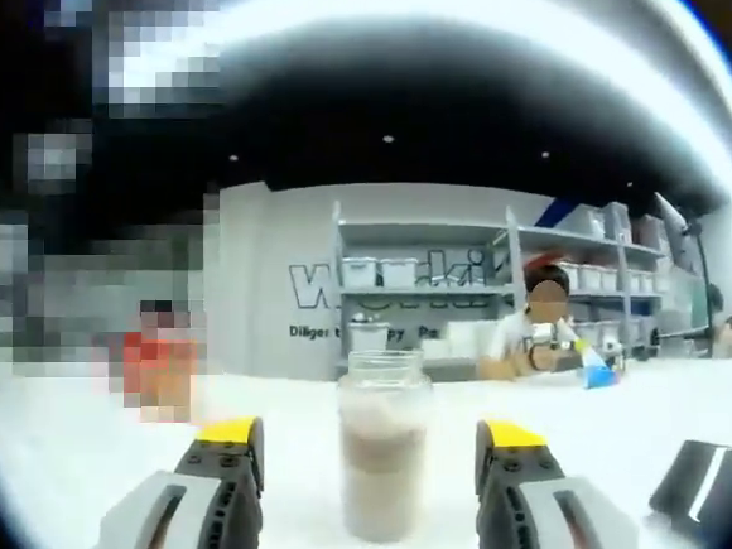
Measured from the camera, the farther of pixel (375, 460) and pixel (245, 453) is pixel (375, 460).
Out of pixel (211, 263) and pixel (456, 505), closest to the camera is pixel (456, 505).
The distance between the lens and pixel (332, 478) is 25.1 centimeters.
The direct distance between pixel (598, 341) and pixel (456, 505) works out to 300.8 centimeters.
The distance from the camera to pixel (598, 341) is 196.9 centimeters.
